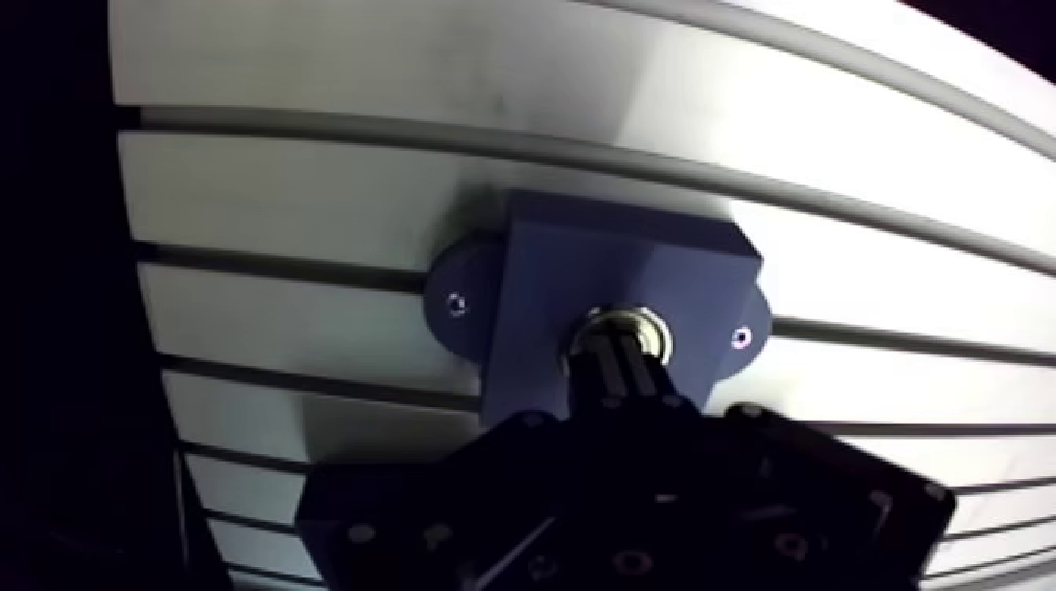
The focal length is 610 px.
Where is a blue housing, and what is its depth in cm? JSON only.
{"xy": [552, 299], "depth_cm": 17.1}
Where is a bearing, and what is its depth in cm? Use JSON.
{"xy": [627, 334], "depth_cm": 17.3}
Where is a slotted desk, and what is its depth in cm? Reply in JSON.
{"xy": [315, 172], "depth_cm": 17.5}
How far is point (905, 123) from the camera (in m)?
0.164
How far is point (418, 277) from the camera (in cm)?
20.3
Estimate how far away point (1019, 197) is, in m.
0.176
